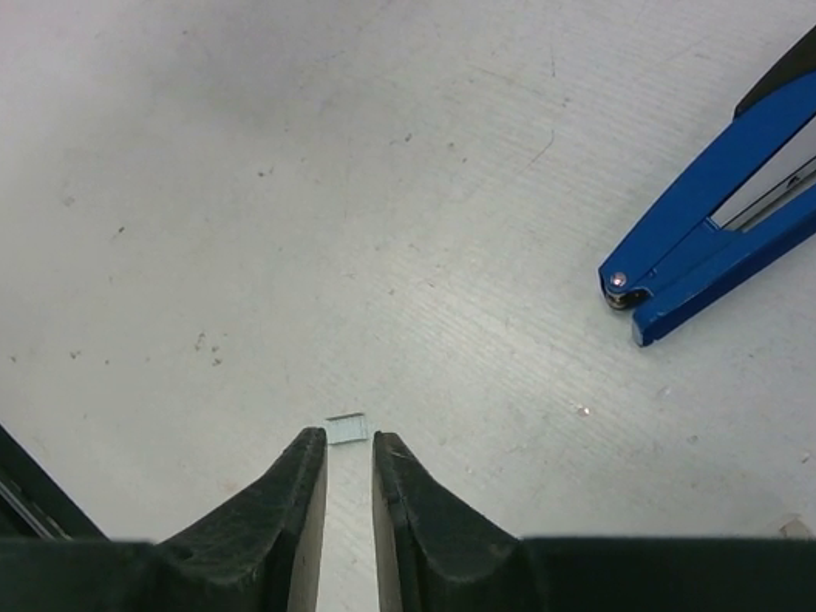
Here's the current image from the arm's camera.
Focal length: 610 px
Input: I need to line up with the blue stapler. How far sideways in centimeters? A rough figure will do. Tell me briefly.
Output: 16 centimetres right to line up with the blue stapler.
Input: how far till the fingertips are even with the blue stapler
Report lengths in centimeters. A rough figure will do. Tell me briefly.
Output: Looks like 12 centimetres.
